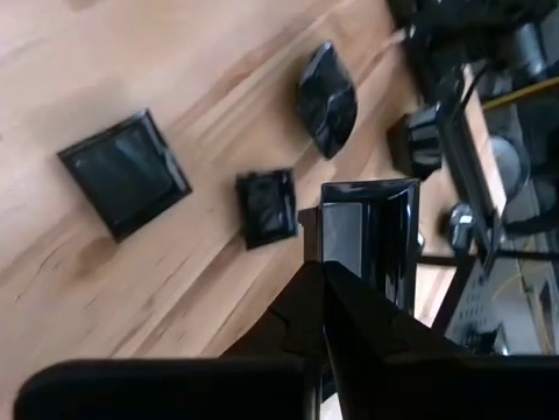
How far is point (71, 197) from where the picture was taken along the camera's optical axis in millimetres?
228

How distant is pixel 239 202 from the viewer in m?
0.306

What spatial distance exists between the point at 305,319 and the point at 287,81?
31.1cm

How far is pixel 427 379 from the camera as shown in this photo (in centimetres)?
4.2

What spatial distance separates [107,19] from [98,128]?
0.070 metres

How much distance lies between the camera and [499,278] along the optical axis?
3075 mm

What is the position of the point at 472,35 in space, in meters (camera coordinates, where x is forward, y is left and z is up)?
(0.444, -0.232, 0.210)

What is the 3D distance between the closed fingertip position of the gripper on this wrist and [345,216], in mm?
25

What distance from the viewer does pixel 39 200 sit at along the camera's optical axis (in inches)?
8.55

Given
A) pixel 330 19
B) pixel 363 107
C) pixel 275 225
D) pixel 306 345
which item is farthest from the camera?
pixel 363 107

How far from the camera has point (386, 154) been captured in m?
0.462

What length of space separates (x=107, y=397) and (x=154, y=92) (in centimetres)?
25.7

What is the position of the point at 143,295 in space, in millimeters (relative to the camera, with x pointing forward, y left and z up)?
(258, 92, -58)

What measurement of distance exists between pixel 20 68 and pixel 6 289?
122mm

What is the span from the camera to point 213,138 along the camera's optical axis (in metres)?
0.296

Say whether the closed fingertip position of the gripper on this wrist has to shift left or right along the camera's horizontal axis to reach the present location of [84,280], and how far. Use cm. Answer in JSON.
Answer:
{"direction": "left", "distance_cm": 13.3}

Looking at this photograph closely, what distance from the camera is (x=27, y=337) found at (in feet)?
0.700

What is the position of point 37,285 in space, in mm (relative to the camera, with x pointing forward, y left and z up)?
(217, 138, -43)

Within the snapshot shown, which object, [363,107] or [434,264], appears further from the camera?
[363,107]

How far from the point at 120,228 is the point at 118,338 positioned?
7.3 cm

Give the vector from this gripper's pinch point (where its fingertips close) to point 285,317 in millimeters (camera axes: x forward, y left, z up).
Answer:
(-39, 12, -1)

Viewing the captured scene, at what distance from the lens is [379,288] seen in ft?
0.445

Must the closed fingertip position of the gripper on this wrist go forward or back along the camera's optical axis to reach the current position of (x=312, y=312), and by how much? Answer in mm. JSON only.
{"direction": "back", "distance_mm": 36}

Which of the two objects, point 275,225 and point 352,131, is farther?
point 352,131

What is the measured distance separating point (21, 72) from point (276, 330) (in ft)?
0.738

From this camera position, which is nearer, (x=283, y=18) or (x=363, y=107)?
(x=283, y=18)

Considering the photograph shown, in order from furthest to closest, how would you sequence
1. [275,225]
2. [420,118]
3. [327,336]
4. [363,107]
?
[420,118]
[363,107]
[275,225]
[327,336]
